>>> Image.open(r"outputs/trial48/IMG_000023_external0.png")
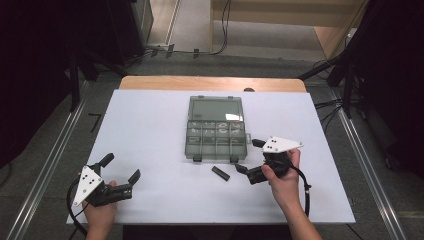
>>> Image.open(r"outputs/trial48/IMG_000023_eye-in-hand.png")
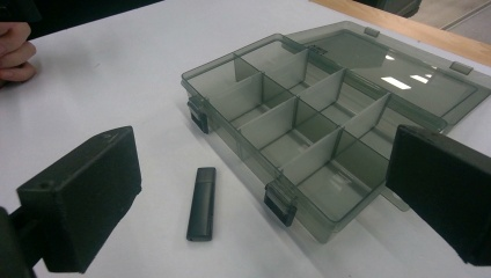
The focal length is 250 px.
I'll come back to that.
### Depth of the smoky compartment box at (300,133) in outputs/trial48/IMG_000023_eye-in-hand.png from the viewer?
It's about 24.3 centimetres away.

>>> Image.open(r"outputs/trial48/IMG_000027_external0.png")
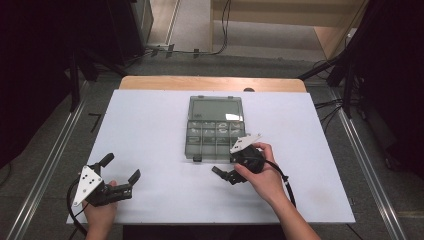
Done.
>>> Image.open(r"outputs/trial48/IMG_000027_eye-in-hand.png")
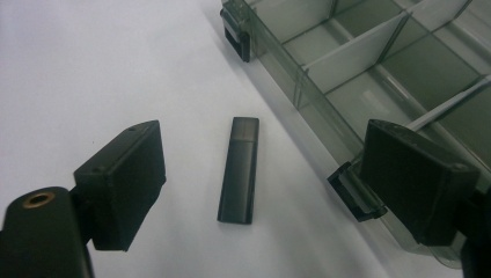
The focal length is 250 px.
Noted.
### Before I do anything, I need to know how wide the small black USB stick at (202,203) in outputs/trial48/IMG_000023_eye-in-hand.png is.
It measures about 1.7 centimetres.

